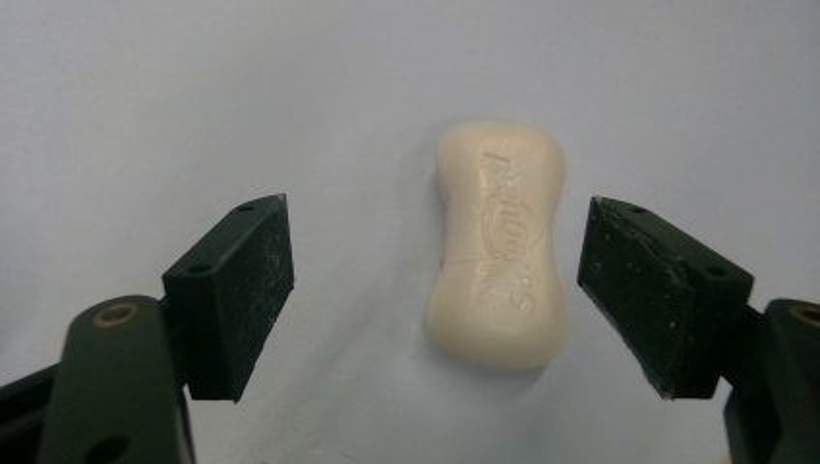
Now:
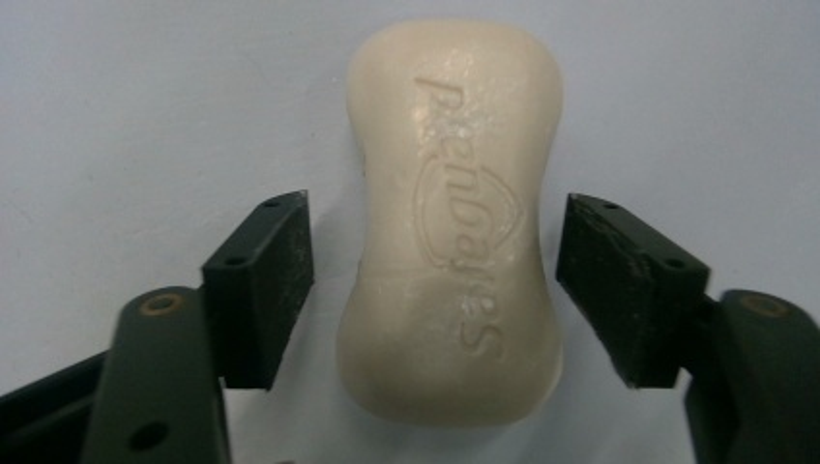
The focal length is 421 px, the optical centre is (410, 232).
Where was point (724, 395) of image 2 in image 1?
on the gripper
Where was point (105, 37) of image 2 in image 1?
[279, 120]
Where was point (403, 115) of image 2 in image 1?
[476, 172]
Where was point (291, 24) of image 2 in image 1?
[394, 118]
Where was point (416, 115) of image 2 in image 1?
[483, 172]
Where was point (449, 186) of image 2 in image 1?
[502, 212]
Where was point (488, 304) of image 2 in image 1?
[525, 281]
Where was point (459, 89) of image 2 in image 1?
[508, 160]
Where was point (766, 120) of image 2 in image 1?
[693, 191]
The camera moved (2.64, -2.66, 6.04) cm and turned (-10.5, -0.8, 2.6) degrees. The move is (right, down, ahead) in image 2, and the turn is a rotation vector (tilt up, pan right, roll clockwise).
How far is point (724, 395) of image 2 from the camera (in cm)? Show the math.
Same point in image 1: it moves with the camera, so can't triangulate
Depth ≈ 6.1 cm
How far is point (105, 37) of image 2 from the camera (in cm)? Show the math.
Same point in image 1: (279, 120)
Lens distortion: small
Without the rotation = (279, 120) rotated by (10.5, 0.8, -2.6) degrees = (270, 39)
Disparity in x = 270 - 105 = 165 px
Pixels from centre = 270 - 410 = -140 px
Depth = (focal length * move right - pixels from centre * move ahead) / disparity = (421 * 2.64 - (-140) * 6.04) / 165 = (1111.44 - (-845.6)) / 165 = 1957.04 / 165 = 11.9 cm
